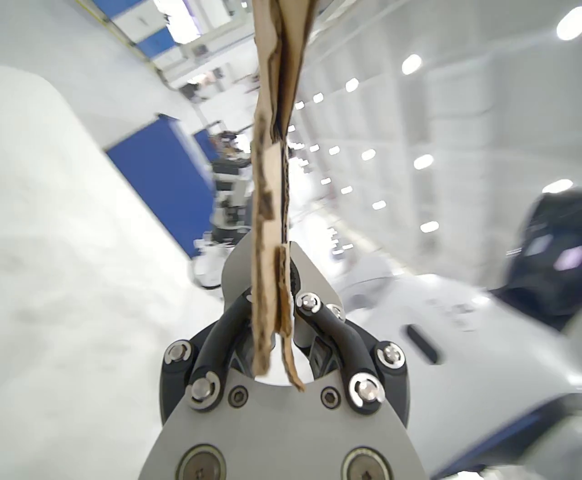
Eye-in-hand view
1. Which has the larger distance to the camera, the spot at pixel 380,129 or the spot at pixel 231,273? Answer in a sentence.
The farther one is the spot at pixel 380,129.
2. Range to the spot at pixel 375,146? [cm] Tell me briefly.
Looks like 566 cm.
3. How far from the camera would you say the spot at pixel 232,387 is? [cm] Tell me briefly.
Roughly 6 cm from the viewpoint.
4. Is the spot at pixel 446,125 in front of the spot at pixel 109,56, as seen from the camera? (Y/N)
N
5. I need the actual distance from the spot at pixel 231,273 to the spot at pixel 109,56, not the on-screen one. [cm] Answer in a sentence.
It's about 463 cm.
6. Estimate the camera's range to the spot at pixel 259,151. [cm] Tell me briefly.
Close to 6 cm.
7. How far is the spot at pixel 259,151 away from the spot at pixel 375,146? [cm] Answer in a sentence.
They're about 663 cm apart.
